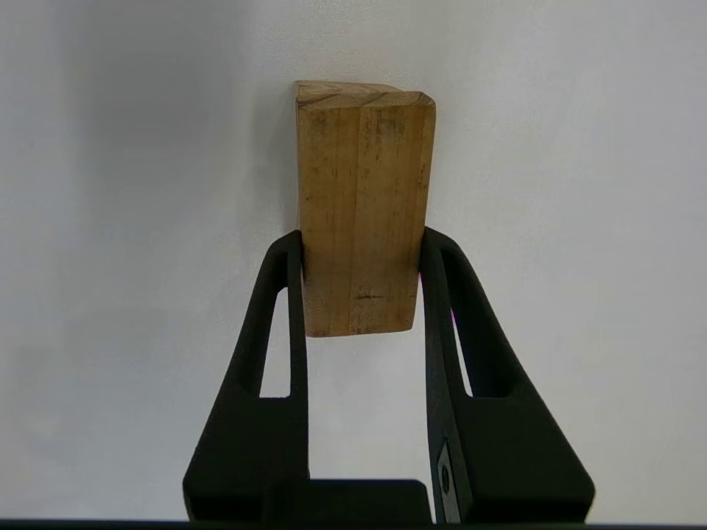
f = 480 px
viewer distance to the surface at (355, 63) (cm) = 13.8
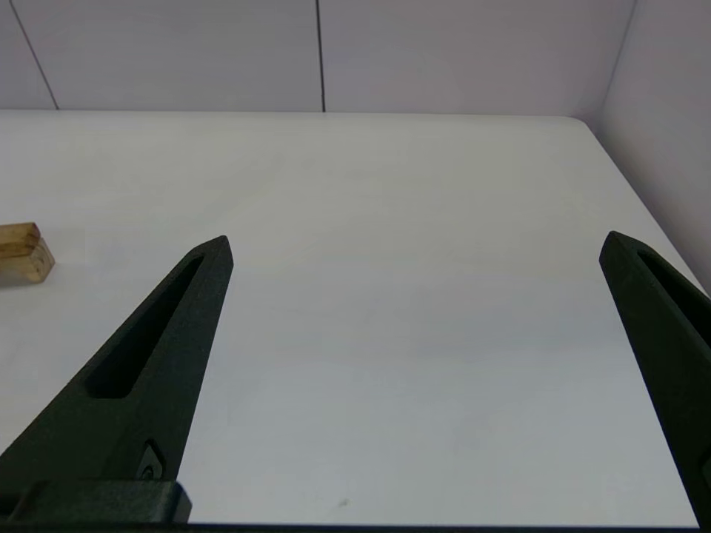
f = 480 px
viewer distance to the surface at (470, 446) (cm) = 33.5
